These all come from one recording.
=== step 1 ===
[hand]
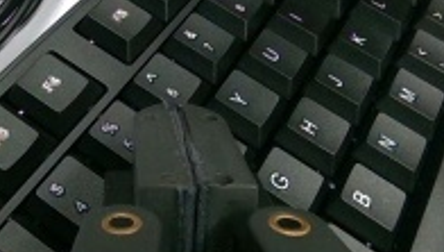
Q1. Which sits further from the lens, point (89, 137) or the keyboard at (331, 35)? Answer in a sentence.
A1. That would be the keyboard at (331, 35).

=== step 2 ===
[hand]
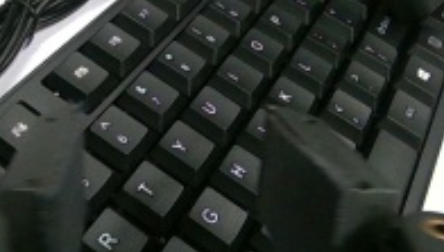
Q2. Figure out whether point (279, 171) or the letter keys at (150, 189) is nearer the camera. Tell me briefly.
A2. Closer: point (279, 171)

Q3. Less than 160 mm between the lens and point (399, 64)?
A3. No

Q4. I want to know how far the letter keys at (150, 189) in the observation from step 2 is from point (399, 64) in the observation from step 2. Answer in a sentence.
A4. My estimate is 126 mm.

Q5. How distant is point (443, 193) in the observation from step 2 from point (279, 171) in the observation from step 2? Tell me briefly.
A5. 128 mm or so.

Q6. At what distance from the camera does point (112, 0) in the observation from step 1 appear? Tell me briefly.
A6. Looks like 134 mm.

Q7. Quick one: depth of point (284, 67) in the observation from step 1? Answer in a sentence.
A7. I'd estimate 141 mm.

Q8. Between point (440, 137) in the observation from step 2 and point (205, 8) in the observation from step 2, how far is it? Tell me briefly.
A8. Close to 100 mm.

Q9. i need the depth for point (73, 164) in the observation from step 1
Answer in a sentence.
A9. Its depth is about 108 mm.

